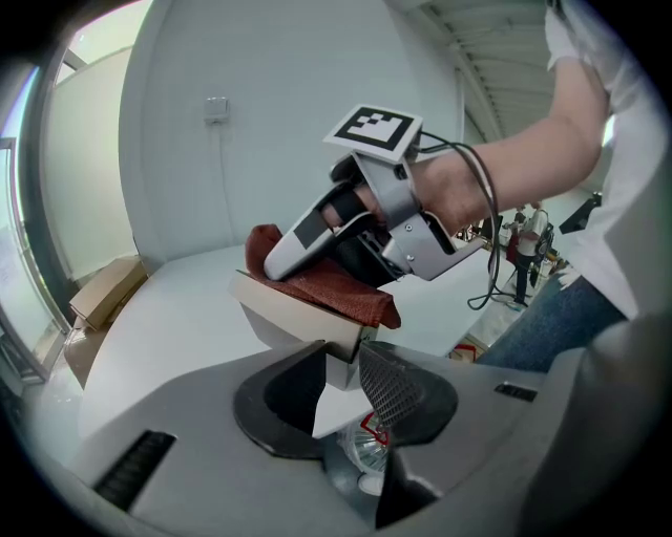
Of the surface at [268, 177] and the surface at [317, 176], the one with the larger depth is the surface at [317, 176].
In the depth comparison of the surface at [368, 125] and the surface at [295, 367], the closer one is the surface at [295, 367].
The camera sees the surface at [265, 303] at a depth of 13 centimetres.
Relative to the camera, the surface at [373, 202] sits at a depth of 13 centimetres.
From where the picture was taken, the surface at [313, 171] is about 60 centimetres away.
